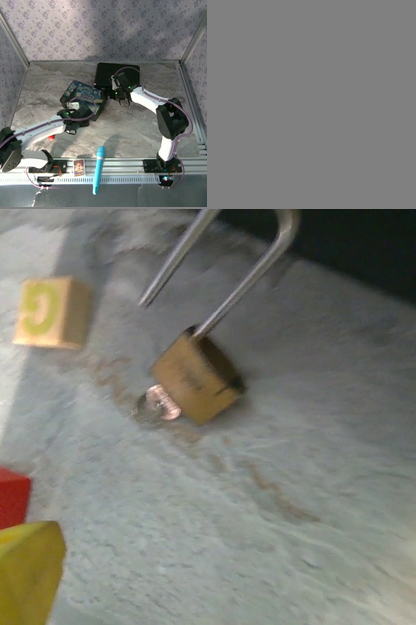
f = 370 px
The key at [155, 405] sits 8.0 cm from the gripper's fingertips.
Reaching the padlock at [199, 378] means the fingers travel 1.5 cm to the left, 2.4 cm up and 5.0 cm forward.
